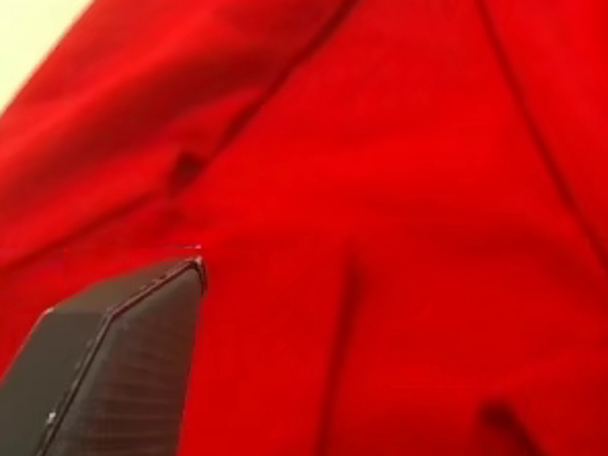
### Compute the depth of the point at 136,165 in camera coordinates.
Options: 211 mm | 62 mm | 115 mm
211 mm

### Which has the larger distance to the camera, the point at 276,422 or the point at 93,140?
Options: the point at 93,140 | the point at 276,422
the point at 93,140

### The point at 200,27 or the point at 165,196, which one's closer?
Options: the point at 200,27 | the point at 165,196
the point at 165,196

### Find the depth of the point at 214,93.
Options: 511 mm | 233 mm
233 mm

### Say the depth of the point at 87,153.
Options: 212 mm | 107 mm
212 mm

